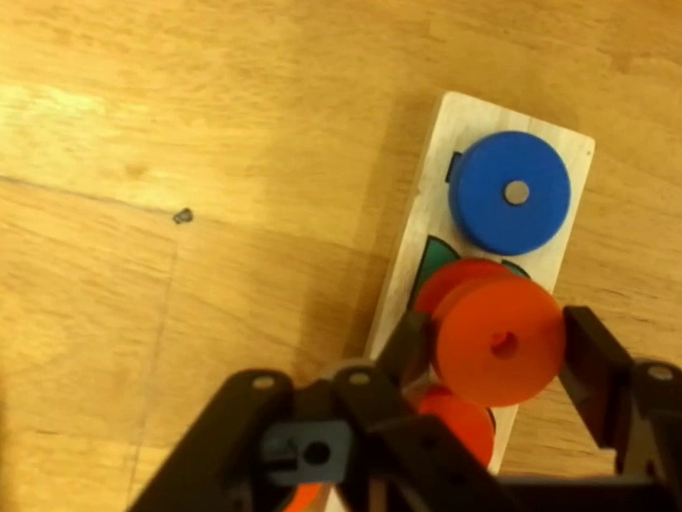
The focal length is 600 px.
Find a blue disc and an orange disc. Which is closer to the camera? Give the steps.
Blue disc: at (508, 228), depth ≈ 18.1 cm
Orange disc: at (497, 316), depth ≈ 15.6 cm
Compare the depths: 15.6 < 18.1
Closer to the camera: orange disc
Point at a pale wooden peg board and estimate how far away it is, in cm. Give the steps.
Location: (471, 117)
Endpoints: (406, 223), (559, 269)
Apparent size = √((559 − 406)² + (269 − 223)²) = 160 px
True size ≈ 5.3 cm
Depth = focal length × true size ÷ apparent size = 600 × 5.3 ÷ 160 = 19.9 cm
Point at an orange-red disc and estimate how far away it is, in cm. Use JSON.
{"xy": [464, 416], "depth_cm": 18.3}
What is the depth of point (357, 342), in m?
0.201
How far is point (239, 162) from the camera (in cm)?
18.8
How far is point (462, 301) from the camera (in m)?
0.154
